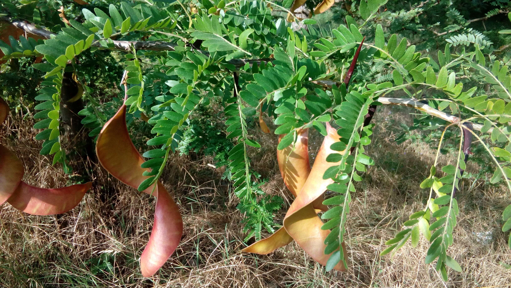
(1) Next: depth of the twisted seed pod @ [133, 176] minus depth of point [423, 78]. Measure in m. Round it. Reply in plain English.
Solution: Estimated 0.08m.
(2) Depth estimate for the tree branch @ [411, 104], please. Measure in m. Round it. Reply in plain English.
Solution: 0.43m or so.
(3) Tell me how far into the scene point [166, 216] sits, measured from the camera. Measure in m. Round it. Reply in plain English.
Solution: Roughly 0.49m.
